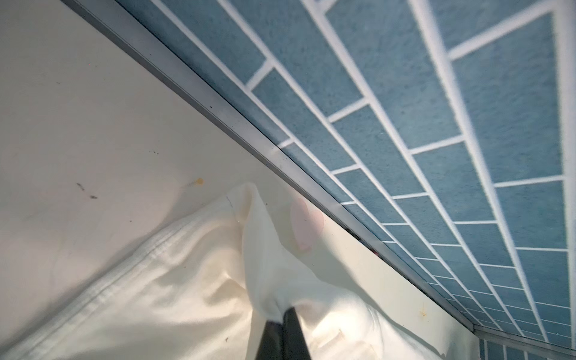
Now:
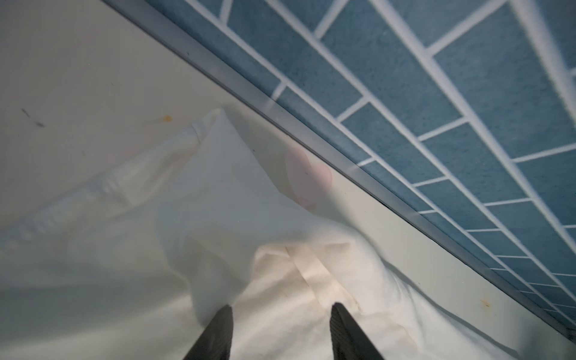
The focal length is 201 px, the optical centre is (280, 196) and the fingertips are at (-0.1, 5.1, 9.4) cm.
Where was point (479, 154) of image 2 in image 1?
[432, 215]
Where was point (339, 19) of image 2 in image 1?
[349, 116]
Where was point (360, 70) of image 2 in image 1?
[358, 148]
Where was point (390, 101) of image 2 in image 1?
[376, 171]
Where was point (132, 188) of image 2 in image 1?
[175, 252]
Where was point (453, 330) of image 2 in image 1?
[401, 340]
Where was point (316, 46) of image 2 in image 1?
[327, 126]
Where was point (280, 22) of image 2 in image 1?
[301, 104]
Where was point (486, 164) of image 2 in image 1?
[436, 221]
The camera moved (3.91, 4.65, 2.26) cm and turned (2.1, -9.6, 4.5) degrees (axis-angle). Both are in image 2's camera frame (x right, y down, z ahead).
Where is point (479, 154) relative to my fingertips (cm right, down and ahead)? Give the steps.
Match in image 1: (432, 215)
Lens distortion: small, but non-square pixels can throw off triangulation
Estimated depth: about 17.5 cm
Right of the camera: about 17.3 cm
Down from the camera: about -3.4 cm
Offset = (right, down, depth) - fingertips = (17.3, -3.4, 17.5) - (-0.1, 5.1, 9.4) = (17.4, -8.5, 8.1) cm
Would closing now pinch that exact spot? no
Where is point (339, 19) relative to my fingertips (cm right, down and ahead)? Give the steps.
Match in image 1: (349, 116)
Lens distortion: small
With the camera's turn undone = (349, 116) rotated by (-2.1, 9.6, -4.5) degrees = (381, 112)
Disparity in y = 112 - 19 = 93 px
Pixels from centre = 112 - 196 = -84 px
Depth = (focal length * move down - pixels from centre * move ahead) / disparity = (201 * 4.65 - (-84) * 2.26) / 93 = (934.65 - (-189.84)) / 93 = 1124.49 / 93 = 12.1 cm
Right of the camera: about 3.5 cm
Down from the camera: about -10.0 cm
Offset = (right, down, depth) - fingertips = (3.5, -10.0, 12.1) - (-0.1, 5.1, 9.4) = (3.6, -15.1, 2.7) cm
Would closing now pinch that exact spot? no
